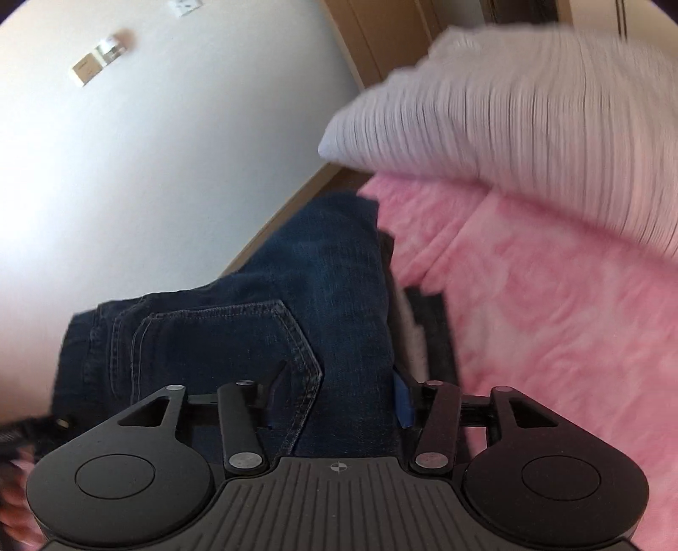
Based on this photo, what's the distance between the spot at pixel (456, 313) and the spot at pixel (126, 226) (cm)? A rough figure will do. Just the number.

112

Based on this photo, what's the distance between the spot at pixel (541, 249) and the spot at pixel (233, 345) (cm)? A rough figure will do. Just the number.

29

Based on this photo, what's the distance between the spot at pixel (501, 395) and the spot at pixel (300, 37) (cm)? A rough figure will do. Just the number.

156

How far from the camera would you say the spot at pixel (501, 395) is (cm)? A rough figure will do. Just the number.

8

Where along the depth axis is the spot at pixel (420, 237), counting from the camera (cm)? A rough figure will do. Just the number.

32

